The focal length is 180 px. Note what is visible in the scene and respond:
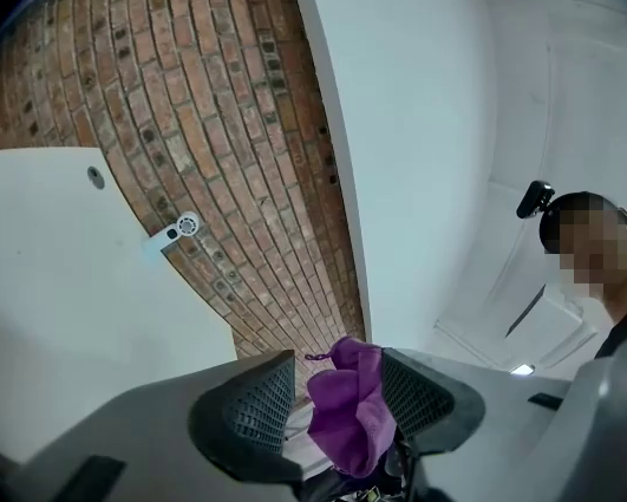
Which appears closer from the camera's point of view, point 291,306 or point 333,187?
point 333,187

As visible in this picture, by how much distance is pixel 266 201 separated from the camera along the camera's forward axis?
24.63 inches

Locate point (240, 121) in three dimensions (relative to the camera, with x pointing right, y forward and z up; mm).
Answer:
(-229, 475, 394)

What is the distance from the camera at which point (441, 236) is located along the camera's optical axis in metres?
1.093

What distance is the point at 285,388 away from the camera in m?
0.078

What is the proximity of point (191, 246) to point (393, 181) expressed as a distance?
0.783 meters

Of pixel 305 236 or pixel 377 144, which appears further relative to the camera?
pixel 305 236

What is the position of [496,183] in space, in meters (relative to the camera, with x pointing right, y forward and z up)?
(1.697, 1.148, 0.692)

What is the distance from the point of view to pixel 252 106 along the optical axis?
469 millimetres

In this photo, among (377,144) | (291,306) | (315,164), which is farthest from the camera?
(291,306)

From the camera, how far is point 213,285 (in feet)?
2.114

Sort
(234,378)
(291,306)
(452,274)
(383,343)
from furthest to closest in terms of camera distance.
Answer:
(452,274) > (383,343) > (291,306) > (234,378)

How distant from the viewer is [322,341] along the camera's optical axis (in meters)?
1.187

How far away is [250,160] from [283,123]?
163 millimetres

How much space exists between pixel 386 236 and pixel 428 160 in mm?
426

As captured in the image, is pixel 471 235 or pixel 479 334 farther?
pixel 479 334

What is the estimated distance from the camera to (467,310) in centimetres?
211.8

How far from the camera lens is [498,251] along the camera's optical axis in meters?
1.388

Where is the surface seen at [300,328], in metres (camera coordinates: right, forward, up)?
(-0.084, 0.998, -0.457)

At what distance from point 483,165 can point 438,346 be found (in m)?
3.042

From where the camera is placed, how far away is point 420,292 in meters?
1.344

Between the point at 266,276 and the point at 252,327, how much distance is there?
0.952 feet

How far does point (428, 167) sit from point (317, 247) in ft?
2.178
